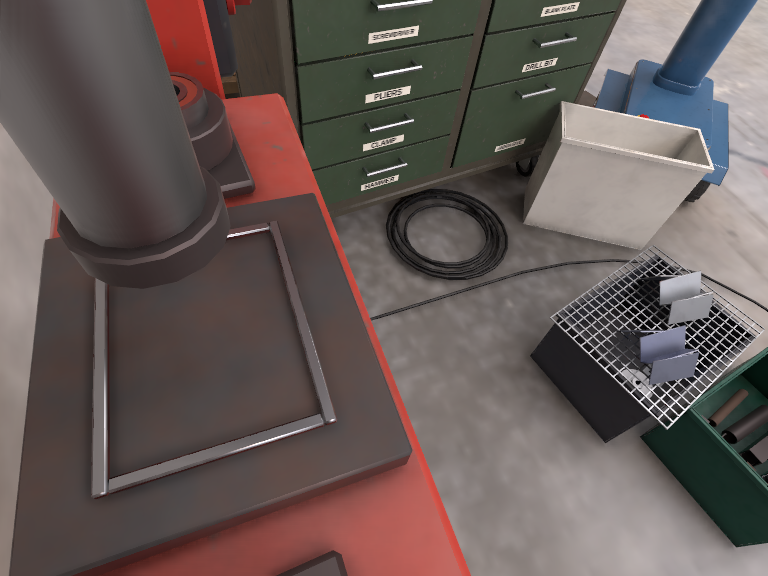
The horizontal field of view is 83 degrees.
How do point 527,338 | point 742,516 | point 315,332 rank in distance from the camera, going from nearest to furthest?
point 315,332
point 742,516
point 527,338

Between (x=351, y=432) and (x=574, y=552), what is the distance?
1083mm

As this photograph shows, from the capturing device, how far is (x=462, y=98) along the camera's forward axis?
125.7 cm

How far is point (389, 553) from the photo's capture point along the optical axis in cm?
19.1

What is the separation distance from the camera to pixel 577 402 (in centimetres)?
120.4

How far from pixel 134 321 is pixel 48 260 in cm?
6.9

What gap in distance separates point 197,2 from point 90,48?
0.943 ft

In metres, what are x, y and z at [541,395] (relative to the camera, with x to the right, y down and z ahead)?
(0.448, 0.306, 1.238)

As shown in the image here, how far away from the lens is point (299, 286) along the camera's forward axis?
0.25 metres

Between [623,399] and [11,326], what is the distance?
1.25m

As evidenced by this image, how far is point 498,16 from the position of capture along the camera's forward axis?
109.5 cm

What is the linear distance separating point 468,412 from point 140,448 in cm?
109.1

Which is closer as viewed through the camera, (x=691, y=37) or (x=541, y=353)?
(x=541, y=353)

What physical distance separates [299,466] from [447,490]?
994 mm

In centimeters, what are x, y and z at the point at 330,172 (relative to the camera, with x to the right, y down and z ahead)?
(-15.0, -32.4, 122.1)

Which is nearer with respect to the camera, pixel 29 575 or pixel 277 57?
pixel 29 575

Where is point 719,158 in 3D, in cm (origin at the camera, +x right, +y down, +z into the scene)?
(127.3, -49.1, 165.3)

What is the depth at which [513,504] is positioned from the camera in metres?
1.06

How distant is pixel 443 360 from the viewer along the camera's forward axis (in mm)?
1278

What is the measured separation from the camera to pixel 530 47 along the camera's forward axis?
48.17 inches

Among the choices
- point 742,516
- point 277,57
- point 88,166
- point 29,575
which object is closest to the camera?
point 88,166

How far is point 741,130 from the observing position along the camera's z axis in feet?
7.08

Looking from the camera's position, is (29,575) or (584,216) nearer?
(29,575)
